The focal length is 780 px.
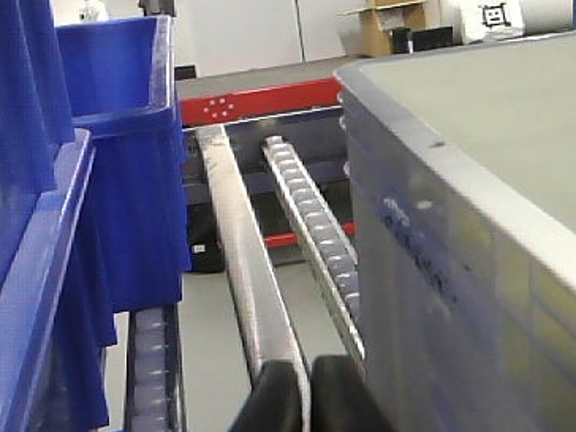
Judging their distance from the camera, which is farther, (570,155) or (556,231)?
(570,155)

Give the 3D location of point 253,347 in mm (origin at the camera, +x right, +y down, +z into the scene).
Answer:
(-23, 87, 519)

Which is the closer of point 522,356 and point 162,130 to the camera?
point 522,356

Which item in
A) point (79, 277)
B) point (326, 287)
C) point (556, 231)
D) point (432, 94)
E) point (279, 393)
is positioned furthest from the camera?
point (326, 287)

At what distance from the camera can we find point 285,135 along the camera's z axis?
3.535ft

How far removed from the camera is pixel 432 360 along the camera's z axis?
28.3 centimetres

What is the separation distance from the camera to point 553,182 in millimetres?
407

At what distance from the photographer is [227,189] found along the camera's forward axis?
0.844 m

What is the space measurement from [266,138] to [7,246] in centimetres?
72.9

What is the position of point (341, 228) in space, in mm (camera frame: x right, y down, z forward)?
(53, 13, 782)

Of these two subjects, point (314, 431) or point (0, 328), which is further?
point (0, 328)

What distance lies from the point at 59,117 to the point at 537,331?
1.283ft

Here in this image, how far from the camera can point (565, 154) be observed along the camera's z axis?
403 mm

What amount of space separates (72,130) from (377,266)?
10.20 inches

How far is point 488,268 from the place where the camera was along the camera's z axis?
0.688ft

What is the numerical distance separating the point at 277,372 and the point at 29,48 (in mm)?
406

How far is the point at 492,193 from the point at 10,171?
254 mm

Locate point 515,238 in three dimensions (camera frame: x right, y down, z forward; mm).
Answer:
(55, 5, 190)

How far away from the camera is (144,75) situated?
90.6 cm

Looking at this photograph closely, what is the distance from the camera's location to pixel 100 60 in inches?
34.87

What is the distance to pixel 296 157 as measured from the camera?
99.6 centimetres

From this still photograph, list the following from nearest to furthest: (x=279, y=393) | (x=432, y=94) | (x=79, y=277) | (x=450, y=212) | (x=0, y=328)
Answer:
1. (x=279, y=393)
2. (x=450, y=212)
3. (x=0, y=328)
4. (x=432, y=94)
5. (x=79, y=277)

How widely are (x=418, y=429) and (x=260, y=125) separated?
77.9cm
